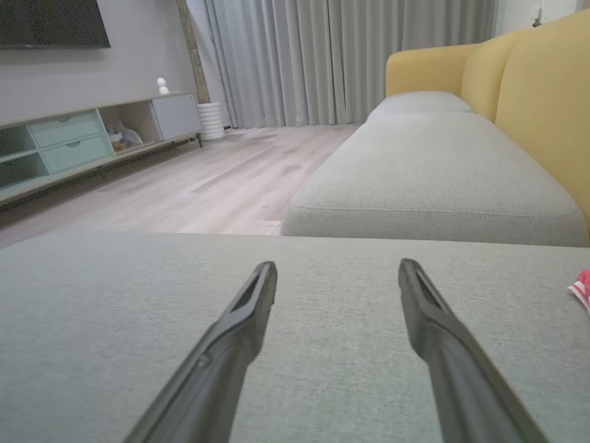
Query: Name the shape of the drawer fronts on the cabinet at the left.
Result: Rectangular
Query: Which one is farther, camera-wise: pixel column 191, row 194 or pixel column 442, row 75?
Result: pixel column 442, row 75
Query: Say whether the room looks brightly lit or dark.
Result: Brightly lit
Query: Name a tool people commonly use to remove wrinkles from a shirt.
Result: A clothes iron
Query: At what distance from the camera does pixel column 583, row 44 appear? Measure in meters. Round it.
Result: 0.6 metres
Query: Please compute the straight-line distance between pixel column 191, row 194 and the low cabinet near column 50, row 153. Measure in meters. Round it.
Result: 0.8 metres
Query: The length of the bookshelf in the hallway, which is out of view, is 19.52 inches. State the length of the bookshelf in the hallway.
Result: The bookshelf in the hallway is 19.52 inches long.
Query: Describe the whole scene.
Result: This is a living room seen from low over a grey-green fabric surface, with two dark gripper fingers in the foreground. A sofa with grey cushions and a yellow back runs along the right, and a low TV cabinet stands on the left. Long grey curtains hang at the back above a pale wood-look floor.
